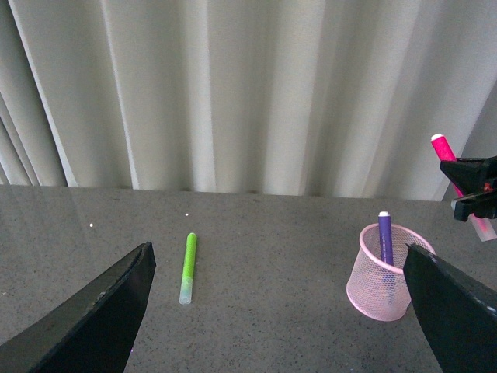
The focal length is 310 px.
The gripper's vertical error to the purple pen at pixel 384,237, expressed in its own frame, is 18.1 cm down.
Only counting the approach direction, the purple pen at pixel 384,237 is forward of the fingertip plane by 23.6 cm.
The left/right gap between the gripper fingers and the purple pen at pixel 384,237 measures 16.8 cm to the right.
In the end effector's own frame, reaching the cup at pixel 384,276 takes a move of 15.1 cm to the right, 19.7 cm down and 18.4 cm forward.
